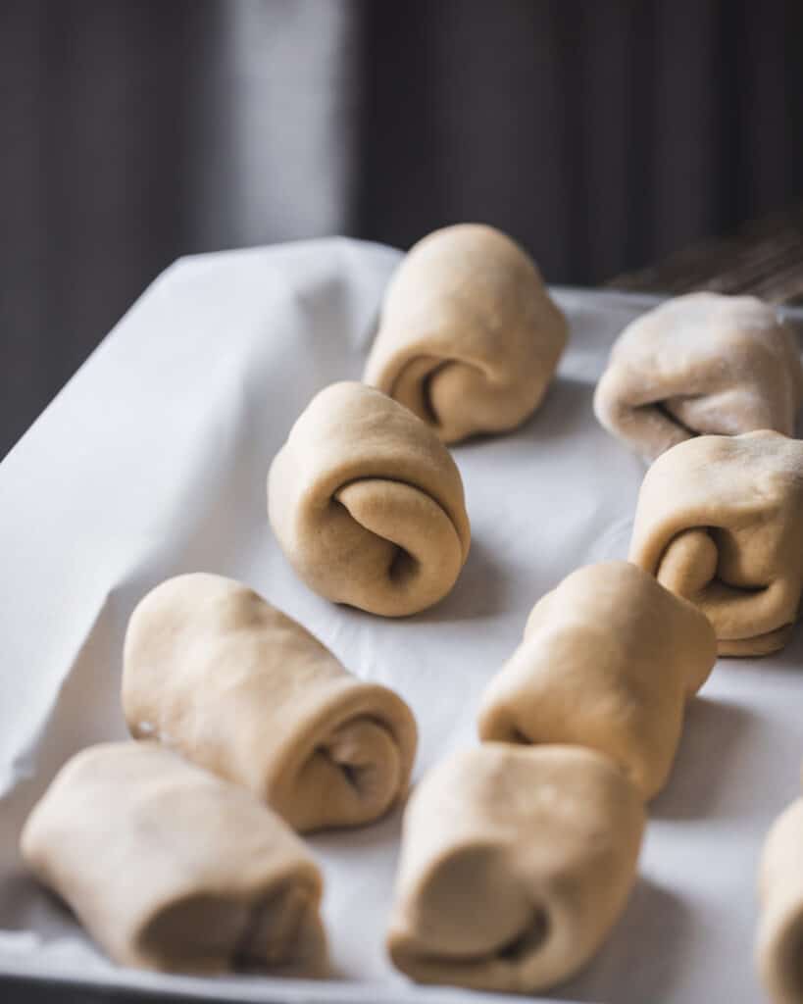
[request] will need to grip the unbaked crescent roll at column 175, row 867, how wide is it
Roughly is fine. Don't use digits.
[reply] Four centimetres.
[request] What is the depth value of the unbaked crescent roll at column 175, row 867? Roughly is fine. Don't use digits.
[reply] Forty-four centimetres.
